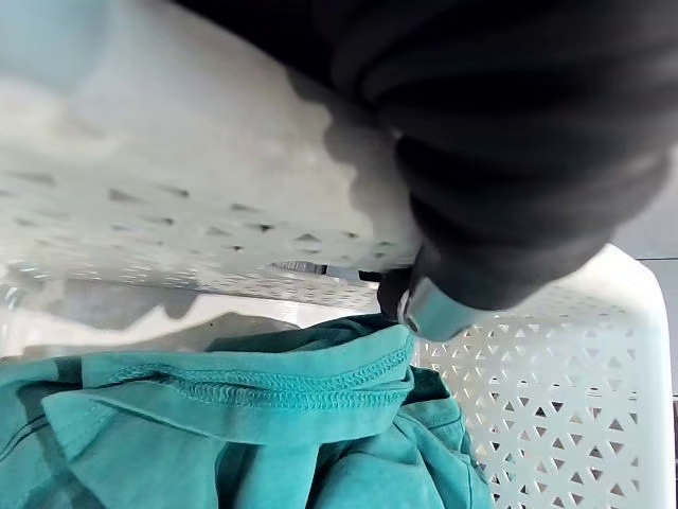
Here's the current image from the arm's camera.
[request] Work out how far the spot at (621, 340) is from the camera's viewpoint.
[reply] 157 mm
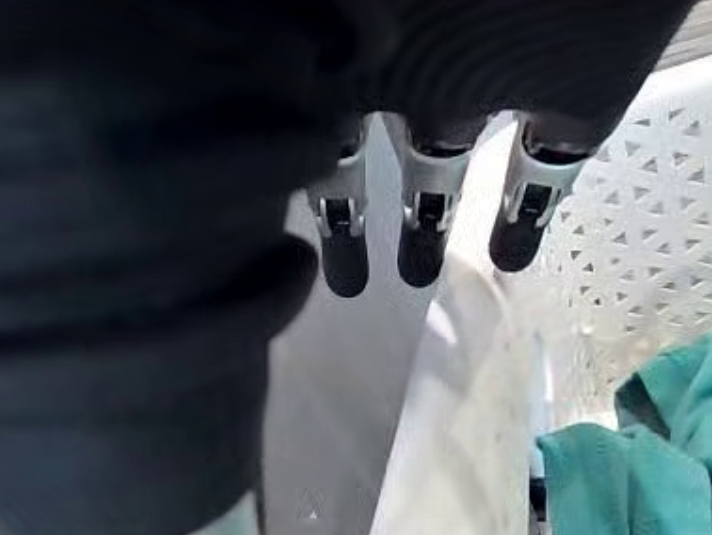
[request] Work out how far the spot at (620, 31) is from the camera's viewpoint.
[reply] 62 mm
